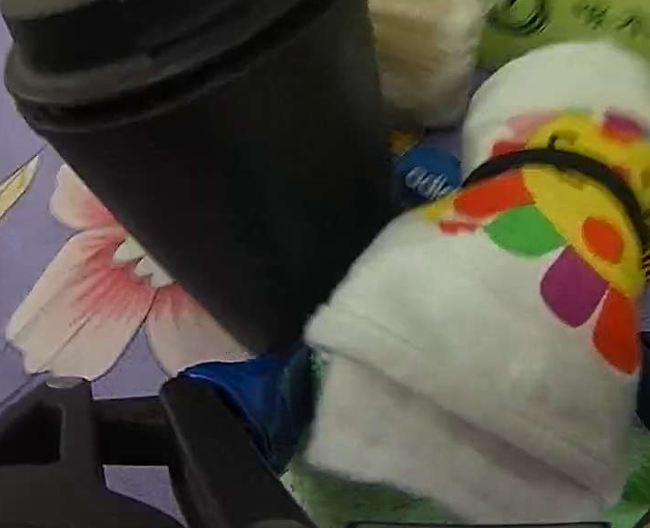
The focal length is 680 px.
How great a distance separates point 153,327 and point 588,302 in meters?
0.152

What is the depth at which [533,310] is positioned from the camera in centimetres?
10.1

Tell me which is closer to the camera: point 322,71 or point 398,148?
point 322,71

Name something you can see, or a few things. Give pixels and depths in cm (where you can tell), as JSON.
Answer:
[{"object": "green cloth", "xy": [379, 497]}, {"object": "black lidded cup", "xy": [208, 90], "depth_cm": 11.6}]

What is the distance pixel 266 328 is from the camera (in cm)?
17.9

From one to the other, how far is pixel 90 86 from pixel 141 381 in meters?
0.114

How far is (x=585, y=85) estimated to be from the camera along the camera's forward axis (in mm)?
166

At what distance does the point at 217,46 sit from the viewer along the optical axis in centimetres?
11.3

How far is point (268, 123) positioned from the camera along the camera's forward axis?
0.126m

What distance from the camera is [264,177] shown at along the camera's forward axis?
136mm

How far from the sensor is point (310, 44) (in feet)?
0.398

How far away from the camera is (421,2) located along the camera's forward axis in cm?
21.7

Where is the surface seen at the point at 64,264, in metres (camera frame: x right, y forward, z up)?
(-0.103, 0.253, -0.003)

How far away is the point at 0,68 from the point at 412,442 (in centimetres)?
42.1

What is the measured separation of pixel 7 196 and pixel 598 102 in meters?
0.265

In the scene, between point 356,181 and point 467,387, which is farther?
point 356,181

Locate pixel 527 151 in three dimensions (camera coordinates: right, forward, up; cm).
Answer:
(4.4, 14.2, 2.5)

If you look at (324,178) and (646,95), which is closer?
(324,178)
